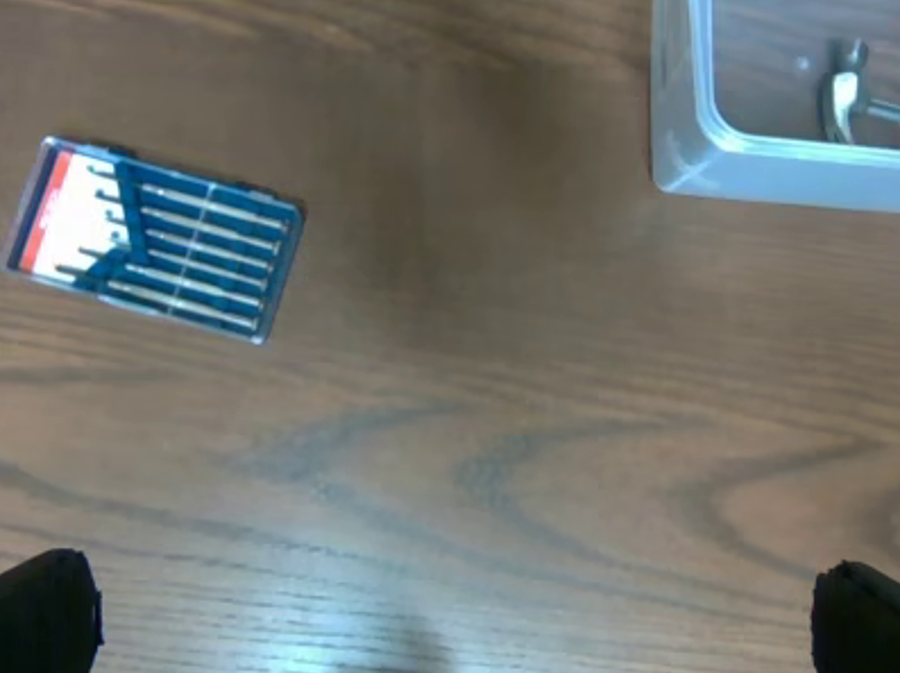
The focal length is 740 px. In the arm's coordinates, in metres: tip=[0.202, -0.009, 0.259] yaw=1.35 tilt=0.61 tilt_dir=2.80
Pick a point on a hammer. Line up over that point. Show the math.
Hammer: pixel (848, 100)
Spot straight below the gripper: (412, 484)
Gap right in the image ≈ 0.232 m
Gap up in the image ≈ 0.204 m
Image right, in the arm's axes = (cos(yaw), sin(yaw)) = (cos(1.35), sin(1.35)) = (0.219, 0.976)
Image up, in the arm's axes = (-sin(yaw), cos(yaw)) = (-0.976, 0.219)
Move = gap right · image right + gap up · image up = 0.232 · (0.219, 0.976) + 0.204 · (-0.976, 0.219) = (-0.148, 0.271) m
Goal = tip + move = (0.202, -0.009) + (-0.148, 0.271) = (0.054, 0.262) m
Length of the move = √((-0.148)² + 0.271²) = 0.309 m
Lined up before the move (within 0.02 m)? 0.309 ≥ 0.02, so no
